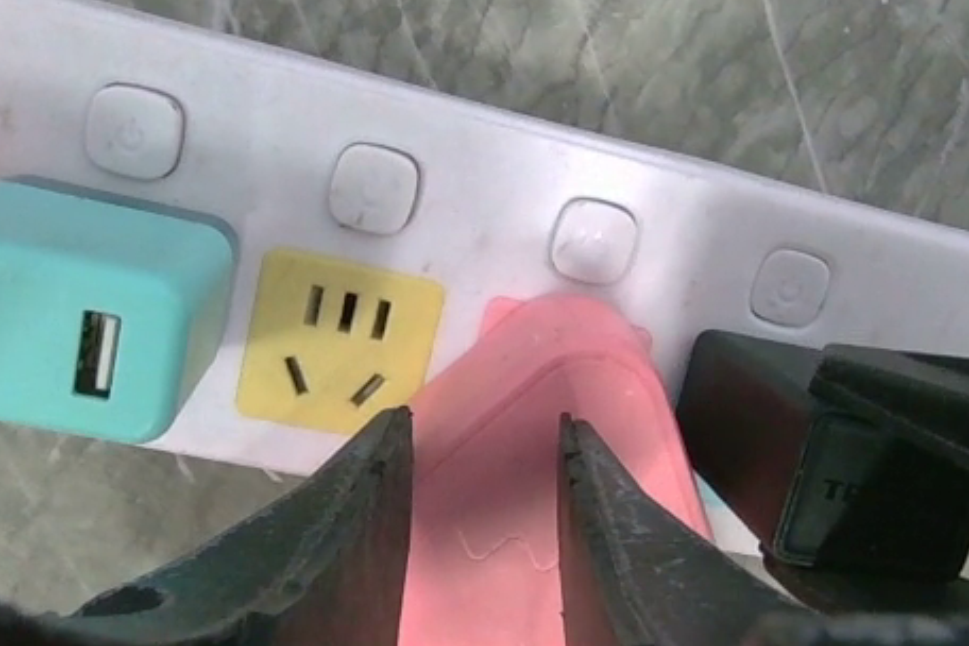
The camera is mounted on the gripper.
Moving the yellow power block at (x=343, y=317) only sideways to close the gap with the white power strip at (x=98, y=96), does it go left or right?
Options: left | right
left
Of the yellow power block at (x=343, y=317) and the white power strip at (x=98, y=96), how many sit further right in the photo than the white power strip at (x=98, y=96): one or none?
Options: one | none
one
Cropping away the lower part of the picture bit by bit, which of the white power strip at (x=98, y=96) or the yellow power block at (x=343, y=317) is the last to remain?
Options: the white power strip | the yellow power block
the white power strip
